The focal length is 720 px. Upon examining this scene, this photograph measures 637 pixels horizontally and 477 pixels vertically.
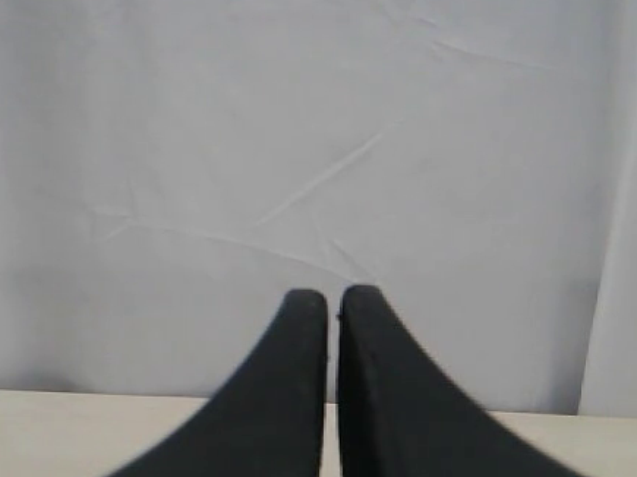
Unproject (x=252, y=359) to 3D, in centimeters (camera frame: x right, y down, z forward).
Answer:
(-0.8, 1.5, 9.2)

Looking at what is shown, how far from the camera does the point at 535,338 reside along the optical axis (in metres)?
0.77

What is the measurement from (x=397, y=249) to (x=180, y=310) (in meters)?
0.23

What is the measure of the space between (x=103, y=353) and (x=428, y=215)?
36.9cm

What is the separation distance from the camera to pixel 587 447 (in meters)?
0.70

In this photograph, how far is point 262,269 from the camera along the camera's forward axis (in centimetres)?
76.0

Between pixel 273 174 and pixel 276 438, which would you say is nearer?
pixel 276 438

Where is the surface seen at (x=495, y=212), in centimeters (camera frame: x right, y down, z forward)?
(18.2, -2.7, 74.4)

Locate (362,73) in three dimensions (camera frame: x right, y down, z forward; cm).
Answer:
(4.4, -16.4, 71.0)

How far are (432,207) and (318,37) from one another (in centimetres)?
20.9

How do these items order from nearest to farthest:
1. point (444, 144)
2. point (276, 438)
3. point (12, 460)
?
point (276, 438)
point (12, 460)
point (444, 144)

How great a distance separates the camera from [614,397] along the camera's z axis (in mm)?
765

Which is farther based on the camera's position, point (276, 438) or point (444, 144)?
point (444, 144)

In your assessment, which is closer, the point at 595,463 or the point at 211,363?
the point at 595,463

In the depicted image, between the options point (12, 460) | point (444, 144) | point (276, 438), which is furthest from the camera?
point (444, 144)

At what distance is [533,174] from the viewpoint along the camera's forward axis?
0.73 metres

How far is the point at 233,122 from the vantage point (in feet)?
2.37

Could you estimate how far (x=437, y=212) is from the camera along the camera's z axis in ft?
2.45

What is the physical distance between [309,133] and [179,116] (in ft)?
0.44

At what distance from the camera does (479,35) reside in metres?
0.70

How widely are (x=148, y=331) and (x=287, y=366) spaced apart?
70.6 cm

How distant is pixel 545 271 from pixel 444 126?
7.23 inches

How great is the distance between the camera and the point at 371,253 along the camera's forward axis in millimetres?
757
